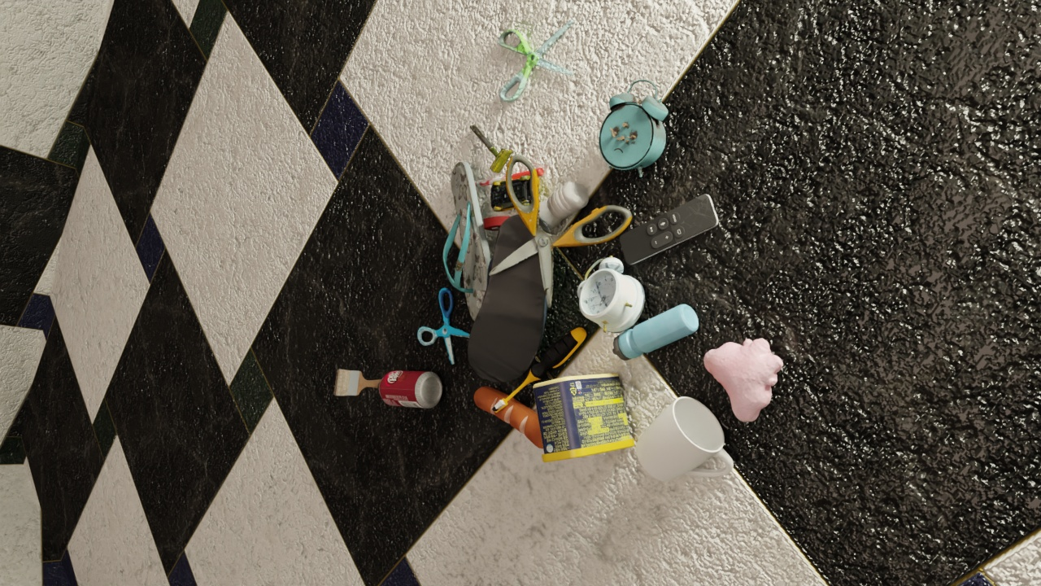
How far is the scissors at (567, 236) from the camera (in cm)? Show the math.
Edges: (507, 162), (629, 225)
True size across the line of sight ≈ 19.7 cm
Size in the image = √((629 - 507)² + (225 - 162)²) = 137 px
Focal length ≈ 750 px
Distance from the camera = focal length × true size / size in the image = 750 × 19.7 / 137 = 107.8 cm
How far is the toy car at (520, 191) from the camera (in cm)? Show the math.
Edges: (490, 193), (531, 193)
True size across the line of sight ≈ 6.5 cm
Size in the image = 531 - 490 = 41 px
Distance from the camera = focal length × true size / size in the image = 750 × 6.5 / 41 = 118.9 cm
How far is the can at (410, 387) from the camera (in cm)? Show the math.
Edges: (378, 387), (442, 390)
True size across the line of sight ≈ 11.4 cm
Size in the image = √((442 - 378)² + (390 - 387)²) = 64 px
Distance from the camera = focal length × true size / size in the image = 750 × 11.4 / 64 = 133.6 cm
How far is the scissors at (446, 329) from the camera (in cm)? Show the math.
Edges: (450, 291), (420, 344)
True size across the line of sight ≈ 10.7 cm
Size in the image = √((450 - 420)² + (344 - 291)²) = 61 px
Distance from the camera = focal length × true size / size in the image = 750 × 10.7 / 61 = 131.6 cm
